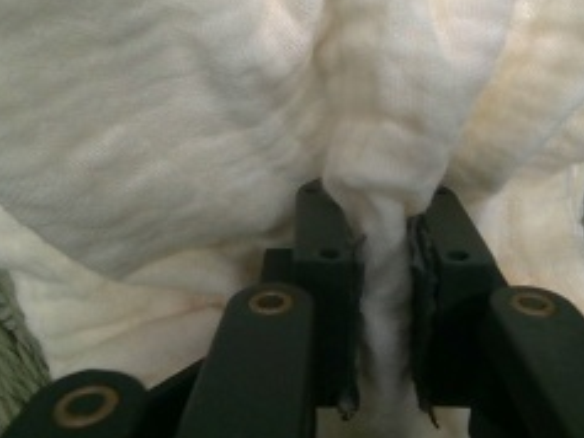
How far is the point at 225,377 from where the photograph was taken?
0.062 meters

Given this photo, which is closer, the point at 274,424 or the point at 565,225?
the point at 274,424

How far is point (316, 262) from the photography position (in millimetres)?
80

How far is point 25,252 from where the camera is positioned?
0.095m

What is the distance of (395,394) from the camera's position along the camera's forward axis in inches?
3.68

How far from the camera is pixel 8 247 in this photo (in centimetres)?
9.5

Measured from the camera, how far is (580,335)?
0.066 m

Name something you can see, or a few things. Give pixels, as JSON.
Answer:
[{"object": "cloth", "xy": [183, 99]}]

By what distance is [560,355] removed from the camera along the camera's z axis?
6.2 cm

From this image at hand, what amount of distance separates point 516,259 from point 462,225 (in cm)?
1.6

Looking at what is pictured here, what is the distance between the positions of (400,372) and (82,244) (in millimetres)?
58

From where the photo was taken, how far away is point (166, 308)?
0.099m

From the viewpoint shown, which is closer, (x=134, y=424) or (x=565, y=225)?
(x=134, y=424)

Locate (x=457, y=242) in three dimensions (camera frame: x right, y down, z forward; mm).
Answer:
(26, 4, 83)

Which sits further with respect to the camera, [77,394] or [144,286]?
[144,286]

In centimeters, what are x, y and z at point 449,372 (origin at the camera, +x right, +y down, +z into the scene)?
(2.5, 2.5, 8.3)

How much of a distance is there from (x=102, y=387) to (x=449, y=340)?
1.97 inches
